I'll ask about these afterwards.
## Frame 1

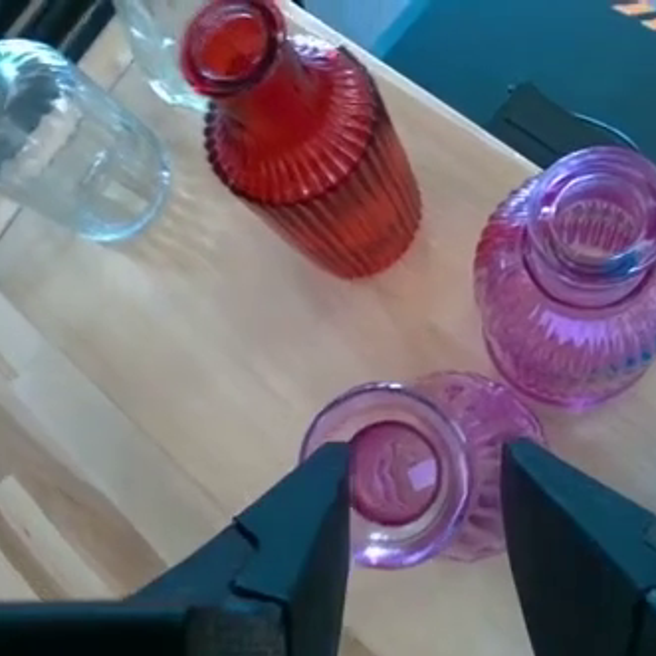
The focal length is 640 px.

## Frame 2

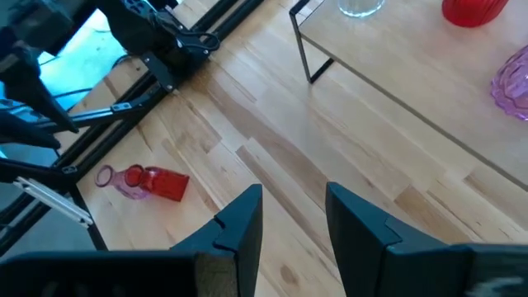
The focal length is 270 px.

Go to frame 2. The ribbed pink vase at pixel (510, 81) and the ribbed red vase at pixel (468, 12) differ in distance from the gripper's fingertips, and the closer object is the ribbed pink vase.
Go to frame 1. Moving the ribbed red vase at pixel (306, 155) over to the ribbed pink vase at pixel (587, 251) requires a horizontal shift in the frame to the right.
